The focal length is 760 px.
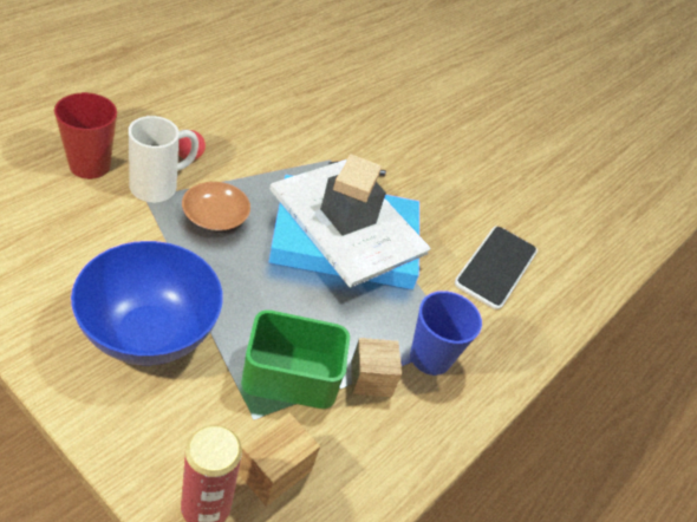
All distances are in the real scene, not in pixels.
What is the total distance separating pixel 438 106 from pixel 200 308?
0.66 m

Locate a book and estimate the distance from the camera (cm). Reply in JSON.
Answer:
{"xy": [356, 247], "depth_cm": 105.0}

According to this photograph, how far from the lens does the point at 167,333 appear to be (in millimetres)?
943

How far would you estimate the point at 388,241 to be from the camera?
1.07m

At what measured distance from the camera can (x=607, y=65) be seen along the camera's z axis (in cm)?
162.1

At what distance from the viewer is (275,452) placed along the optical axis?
80.4cm

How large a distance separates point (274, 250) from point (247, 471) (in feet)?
1.07

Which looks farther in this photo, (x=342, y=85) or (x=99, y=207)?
(x=342, y=85)

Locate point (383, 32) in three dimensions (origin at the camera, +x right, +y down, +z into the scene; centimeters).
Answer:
(7.0, -46.0, 152.5)

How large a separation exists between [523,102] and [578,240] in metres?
0.36

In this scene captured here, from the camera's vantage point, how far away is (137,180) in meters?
1.06

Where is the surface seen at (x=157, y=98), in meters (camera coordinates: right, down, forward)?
(-0.313, -0.266, 1.247)

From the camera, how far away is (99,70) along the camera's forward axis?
1265 millimetres

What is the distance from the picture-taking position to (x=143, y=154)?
3.358 feet

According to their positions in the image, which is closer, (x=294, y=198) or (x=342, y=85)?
(x=294, y=198)

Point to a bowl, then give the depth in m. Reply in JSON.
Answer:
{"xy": [147, 301], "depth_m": 0.967}

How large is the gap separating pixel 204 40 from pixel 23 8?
315mm

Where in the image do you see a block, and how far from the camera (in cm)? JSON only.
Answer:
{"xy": [376, 367], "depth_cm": 91.3}

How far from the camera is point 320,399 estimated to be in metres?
0.90

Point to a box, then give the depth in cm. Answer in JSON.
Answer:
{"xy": [357, 177], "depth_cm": 101.9}

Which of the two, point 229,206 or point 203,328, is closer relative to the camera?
point 203,328
